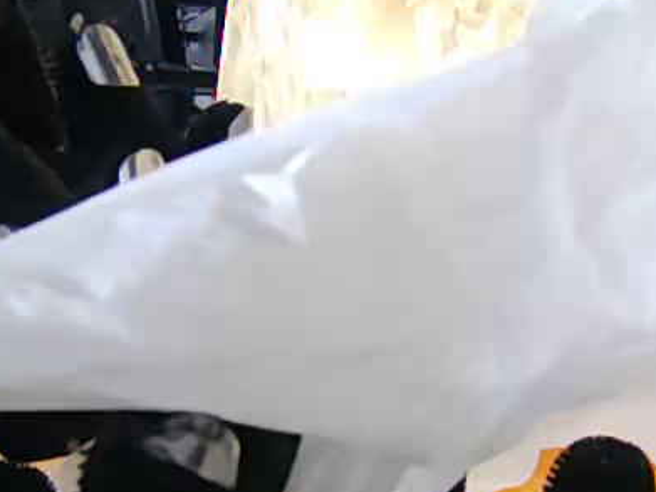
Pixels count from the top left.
1. Give me the depth of pixel 286,59.
Around 26.3 inches.
2. Please report the distance between the lens and pixel 145,328.
Close to 3.6 inches.
3. If I drew a straight line from pixel 106,314 to pixel 145,328, how long would it be?
Looks like 0.2 inches.
4. For this image, determine the depth of pixel 106,314.
Roughly 3.5 inches from the viewpoint.
5. How far is it from pixel 264,91 over to pixel 286,59?
Around 2.1 inches, point to point.
6. Is pixel 264,91 less than 20 inches from the camera?
no
